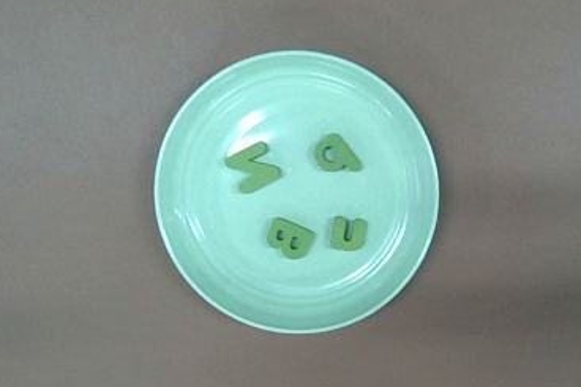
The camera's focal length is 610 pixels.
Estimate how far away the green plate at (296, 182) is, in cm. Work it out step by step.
Real size: about 19.8 cm
Edges: (155, 191), (438, 191)
Apparent size = 438 - 155 = 283 px
Distance from the camera = focal length * real size / apparent size = 610 * 19.8 / 283 = 42.7 cm
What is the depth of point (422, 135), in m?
0.43
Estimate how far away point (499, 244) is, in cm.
47.5
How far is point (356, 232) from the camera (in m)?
0.45
